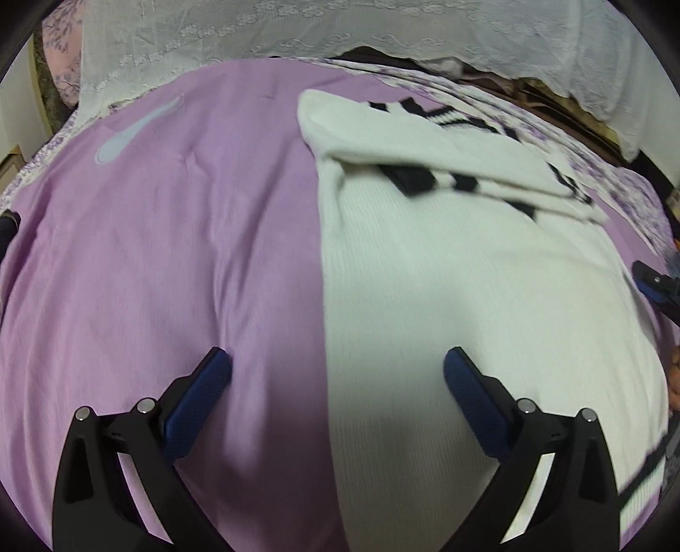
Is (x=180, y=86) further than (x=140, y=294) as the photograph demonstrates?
Yes

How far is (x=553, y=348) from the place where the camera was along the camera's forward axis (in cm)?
9.9

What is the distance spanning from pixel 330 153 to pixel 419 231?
3.45 inches

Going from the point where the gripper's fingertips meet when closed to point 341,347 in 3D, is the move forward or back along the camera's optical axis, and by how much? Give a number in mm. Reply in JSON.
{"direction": "back", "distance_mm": 30}

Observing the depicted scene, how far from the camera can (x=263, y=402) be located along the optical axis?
0.294 ft

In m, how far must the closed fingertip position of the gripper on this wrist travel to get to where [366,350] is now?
0.033

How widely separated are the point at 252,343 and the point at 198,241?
0.065 m

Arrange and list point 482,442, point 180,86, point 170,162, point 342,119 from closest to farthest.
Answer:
point 482,442 < point 170,162 < point 342,119 < point 180,86

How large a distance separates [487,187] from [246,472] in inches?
9.11

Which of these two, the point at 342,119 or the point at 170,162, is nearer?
the point at 170,162

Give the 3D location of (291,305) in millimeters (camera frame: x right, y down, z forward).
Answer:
(-20, 11, 114)

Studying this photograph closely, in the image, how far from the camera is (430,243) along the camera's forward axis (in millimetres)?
137

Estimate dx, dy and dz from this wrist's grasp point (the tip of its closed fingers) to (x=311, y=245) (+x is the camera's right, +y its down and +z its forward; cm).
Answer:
(-1.3, -5.2, 0.3)

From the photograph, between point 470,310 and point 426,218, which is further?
point 426,218

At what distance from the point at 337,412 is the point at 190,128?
0.936ft

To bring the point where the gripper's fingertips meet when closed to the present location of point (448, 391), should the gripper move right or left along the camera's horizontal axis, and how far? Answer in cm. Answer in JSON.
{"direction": "right", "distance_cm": 4.5}

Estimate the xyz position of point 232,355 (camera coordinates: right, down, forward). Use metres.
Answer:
(-0.043, 0.031, 0.098)

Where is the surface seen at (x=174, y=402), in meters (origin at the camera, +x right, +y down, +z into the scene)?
(-0.052, 0.039, 0.064)

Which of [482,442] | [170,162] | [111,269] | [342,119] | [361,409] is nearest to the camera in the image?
[482,442]

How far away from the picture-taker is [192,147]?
18.1 centimetres

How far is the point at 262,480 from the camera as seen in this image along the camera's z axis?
2.82 inches

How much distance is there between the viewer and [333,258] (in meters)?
0.126

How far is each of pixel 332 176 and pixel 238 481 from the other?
174 millimetres

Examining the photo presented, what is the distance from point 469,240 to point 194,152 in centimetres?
21.6

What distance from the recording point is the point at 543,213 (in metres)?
0.173

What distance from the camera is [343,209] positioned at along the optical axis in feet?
0.487

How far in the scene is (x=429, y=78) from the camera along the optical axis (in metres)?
0.376
